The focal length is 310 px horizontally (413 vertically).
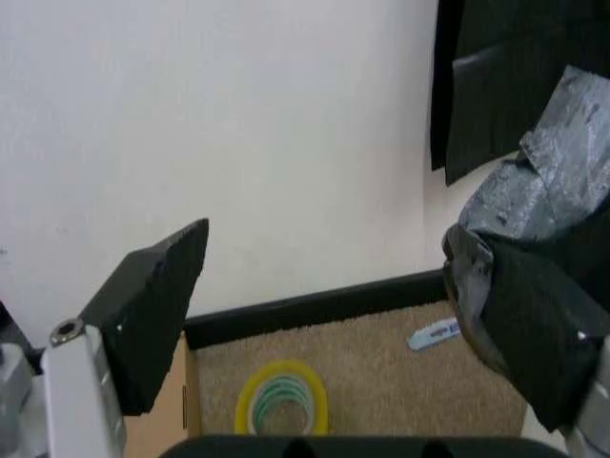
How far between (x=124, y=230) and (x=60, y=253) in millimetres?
94

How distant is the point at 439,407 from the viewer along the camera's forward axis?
1.423ft

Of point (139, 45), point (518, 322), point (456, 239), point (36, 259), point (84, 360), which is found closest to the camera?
point (84, 360)

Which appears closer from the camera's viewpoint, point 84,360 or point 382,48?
point 84,360

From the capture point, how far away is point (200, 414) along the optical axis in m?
0.45

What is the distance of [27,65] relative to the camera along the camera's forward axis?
0.32 m

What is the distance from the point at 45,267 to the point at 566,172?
559 mm

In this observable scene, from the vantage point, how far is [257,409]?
0.42m

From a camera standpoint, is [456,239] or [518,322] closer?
[518,322]

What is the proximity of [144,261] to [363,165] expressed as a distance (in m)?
0.36

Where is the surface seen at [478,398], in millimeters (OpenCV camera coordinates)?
(246, 177, 440)

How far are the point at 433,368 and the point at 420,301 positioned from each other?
0.10 m

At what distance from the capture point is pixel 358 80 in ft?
1.23

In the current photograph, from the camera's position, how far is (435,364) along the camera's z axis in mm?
476

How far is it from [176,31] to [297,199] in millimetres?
209

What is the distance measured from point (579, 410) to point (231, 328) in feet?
1.58

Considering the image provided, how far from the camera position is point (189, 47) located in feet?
1.10

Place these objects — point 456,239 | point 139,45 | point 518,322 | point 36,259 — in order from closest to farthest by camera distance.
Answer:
point 518,322 < point 456,239 < point 139,45 < point 36,259

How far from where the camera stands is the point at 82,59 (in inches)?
12.81

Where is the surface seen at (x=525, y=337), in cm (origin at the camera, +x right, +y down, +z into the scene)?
(6.0, 2.2, 8.5)

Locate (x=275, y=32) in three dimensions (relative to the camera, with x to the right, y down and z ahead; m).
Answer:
(-0.034, -0.166, 0.341)

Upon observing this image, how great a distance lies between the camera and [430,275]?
525 mm

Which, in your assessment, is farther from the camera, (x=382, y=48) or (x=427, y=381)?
(x=427, y=381)
